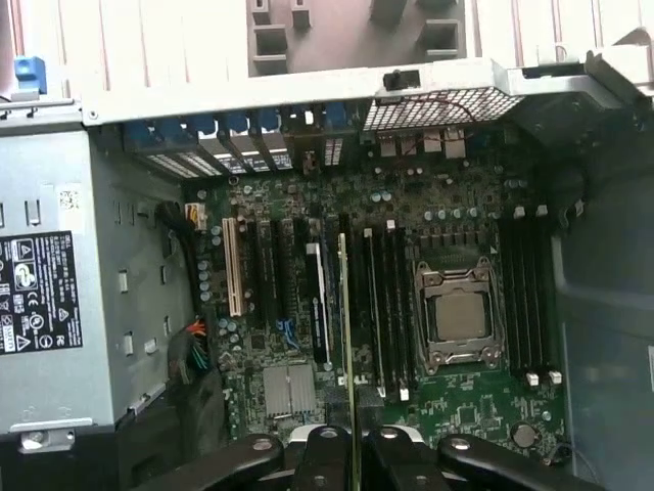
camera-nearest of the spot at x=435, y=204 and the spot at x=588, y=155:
the spot at x=588, y=155
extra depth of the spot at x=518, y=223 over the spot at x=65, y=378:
145 millimetres
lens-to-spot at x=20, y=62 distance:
222 millimetres
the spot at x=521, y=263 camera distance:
367 millimetres
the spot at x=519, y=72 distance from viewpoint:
231 millimetres
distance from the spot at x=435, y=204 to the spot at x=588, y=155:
122 millimetres
